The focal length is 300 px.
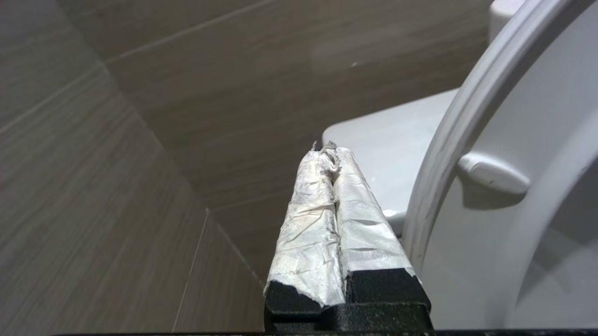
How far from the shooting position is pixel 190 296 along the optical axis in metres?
0.498

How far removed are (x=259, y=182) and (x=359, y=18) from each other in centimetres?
32.0

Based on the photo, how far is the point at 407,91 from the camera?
0.484 meters

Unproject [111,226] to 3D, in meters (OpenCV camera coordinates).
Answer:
(-0.231, 0.066, 0.364)

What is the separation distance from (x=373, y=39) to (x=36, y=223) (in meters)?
0.455

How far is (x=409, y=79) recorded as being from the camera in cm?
47.3

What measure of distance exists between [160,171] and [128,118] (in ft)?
0.318

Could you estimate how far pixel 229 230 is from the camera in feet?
2.076

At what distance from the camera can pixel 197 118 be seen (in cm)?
48.1

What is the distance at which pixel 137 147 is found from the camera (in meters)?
0.457

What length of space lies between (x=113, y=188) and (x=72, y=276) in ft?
0.403

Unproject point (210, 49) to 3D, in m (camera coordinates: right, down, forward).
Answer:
(-0.129, -0.177, 0.430)

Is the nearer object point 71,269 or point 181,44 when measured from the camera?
point 71,269

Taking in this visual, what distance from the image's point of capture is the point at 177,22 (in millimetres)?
414

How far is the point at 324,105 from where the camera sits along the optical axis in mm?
487

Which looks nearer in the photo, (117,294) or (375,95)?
(117,294)

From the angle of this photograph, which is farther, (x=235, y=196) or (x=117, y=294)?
(x=235, y=196)
